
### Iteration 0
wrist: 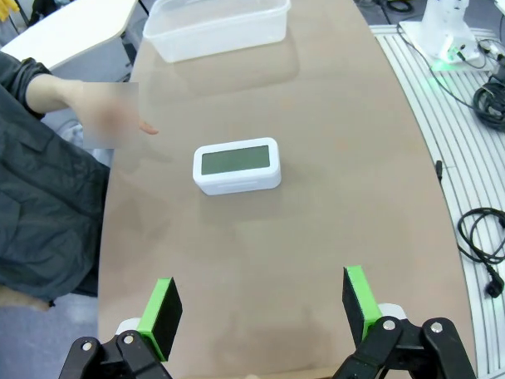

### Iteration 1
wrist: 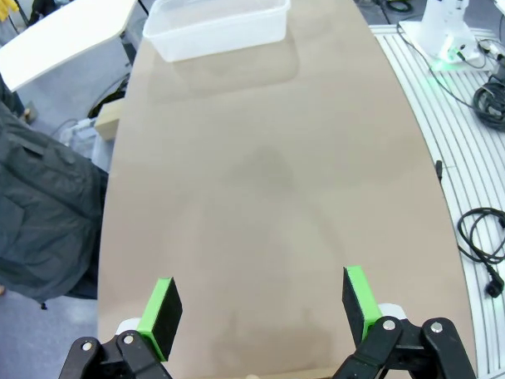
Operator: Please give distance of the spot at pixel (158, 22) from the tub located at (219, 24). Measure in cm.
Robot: 19.2 centimeters
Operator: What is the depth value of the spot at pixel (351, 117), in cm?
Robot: 51.9 centimeters
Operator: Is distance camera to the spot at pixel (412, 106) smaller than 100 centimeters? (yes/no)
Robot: Yes
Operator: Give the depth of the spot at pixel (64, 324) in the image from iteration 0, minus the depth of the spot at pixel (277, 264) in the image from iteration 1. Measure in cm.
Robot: 91.6 centimeters
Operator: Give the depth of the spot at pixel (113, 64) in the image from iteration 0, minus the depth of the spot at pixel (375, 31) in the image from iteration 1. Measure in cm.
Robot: 145.9 centimeters
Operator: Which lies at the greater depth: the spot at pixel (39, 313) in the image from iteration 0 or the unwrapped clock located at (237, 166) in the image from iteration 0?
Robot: The spot at pixel (39, 313) in the image from iteration 0
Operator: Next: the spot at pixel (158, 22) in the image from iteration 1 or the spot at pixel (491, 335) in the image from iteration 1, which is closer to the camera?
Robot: The spot at pixel (491, 335) in the image from iteration 1
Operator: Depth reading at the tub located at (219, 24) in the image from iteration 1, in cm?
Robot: 56.0 centimeters
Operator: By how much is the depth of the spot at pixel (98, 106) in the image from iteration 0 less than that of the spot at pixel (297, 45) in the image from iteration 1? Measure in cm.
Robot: 21.5 centimeters
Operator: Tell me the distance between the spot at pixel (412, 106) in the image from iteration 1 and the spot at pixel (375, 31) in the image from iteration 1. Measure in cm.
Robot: 32.0 centimeters
